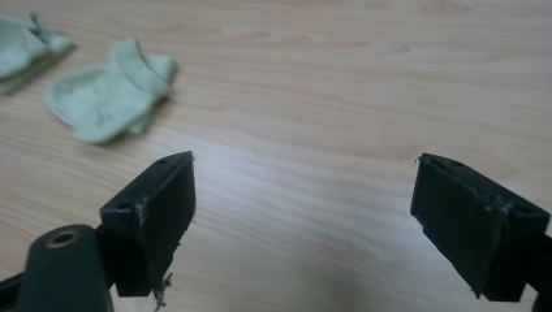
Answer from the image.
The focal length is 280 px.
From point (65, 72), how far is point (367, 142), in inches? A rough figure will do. 11 inches
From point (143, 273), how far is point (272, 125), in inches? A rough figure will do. 6 inches
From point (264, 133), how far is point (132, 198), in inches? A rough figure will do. 5 inches
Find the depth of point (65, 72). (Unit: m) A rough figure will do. 0.26 metres
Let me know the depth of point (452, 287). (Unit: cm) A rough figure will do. 13 centimetres
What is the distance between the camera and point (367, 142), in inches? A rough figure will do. 7 inches
